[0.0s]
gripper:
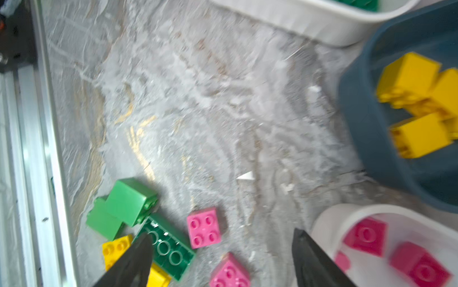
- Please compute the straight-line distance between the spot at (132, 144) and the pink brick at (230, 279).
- about 181 mm
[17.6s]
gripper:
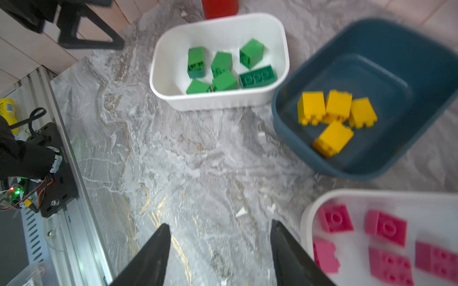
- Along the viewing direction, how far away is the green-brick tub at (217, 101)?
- about 281 mm
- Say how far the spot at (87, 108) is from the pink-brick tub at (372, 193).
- about 547 mm
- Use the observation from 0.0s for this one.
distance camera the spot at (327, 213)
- about 212 mm
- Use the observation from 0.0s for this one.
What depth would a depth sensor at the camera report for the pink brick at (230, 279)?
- about 199 mm
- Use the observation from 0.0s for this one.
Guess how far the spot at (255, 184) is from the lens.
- about 228 mm
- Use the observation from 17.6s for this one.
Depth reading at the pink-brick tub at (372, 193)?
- about 183 mm
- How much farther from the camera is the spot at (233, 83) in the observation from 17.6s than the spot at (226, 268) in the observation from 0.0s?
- 96 mm
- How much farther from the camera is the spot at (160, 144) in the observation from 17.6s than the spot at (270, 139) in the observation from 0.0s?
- 90 mm
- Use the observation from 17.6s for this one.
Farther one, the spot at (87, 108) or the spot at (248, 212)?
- the spot at (87, 108)
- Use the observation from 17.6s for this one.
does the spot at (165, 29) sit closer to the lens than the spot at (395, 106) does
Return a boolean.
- false
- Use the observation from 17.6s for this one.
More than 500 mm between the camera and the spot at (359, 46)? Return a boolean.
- false
